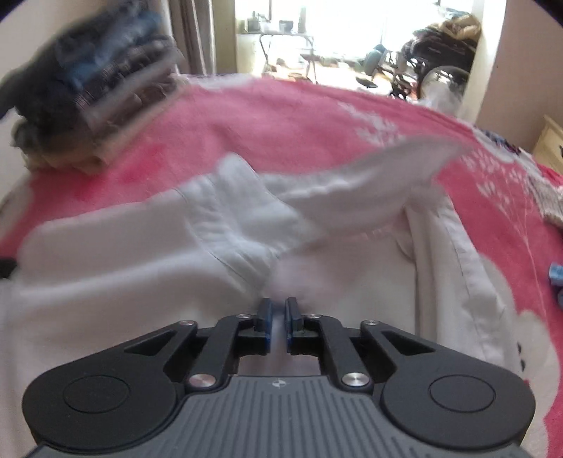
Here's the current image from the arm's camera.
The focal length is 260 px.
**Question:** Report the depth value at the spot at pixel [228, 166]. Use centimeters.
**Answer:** 21.5 cm

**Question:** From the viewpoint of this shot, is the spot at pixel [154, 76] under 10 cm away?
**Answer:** no

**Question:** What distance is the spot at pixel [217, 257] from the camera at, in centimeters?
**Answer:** 16.4 cm

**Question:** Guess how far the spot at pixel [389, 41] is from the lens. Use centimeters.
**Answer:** 170.7 cm

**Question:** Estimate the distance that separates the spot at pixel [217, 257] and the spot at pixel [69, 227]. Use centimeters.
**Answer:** 12.5 cm

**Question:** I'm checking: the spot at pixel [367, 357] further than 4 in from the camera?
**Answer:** no

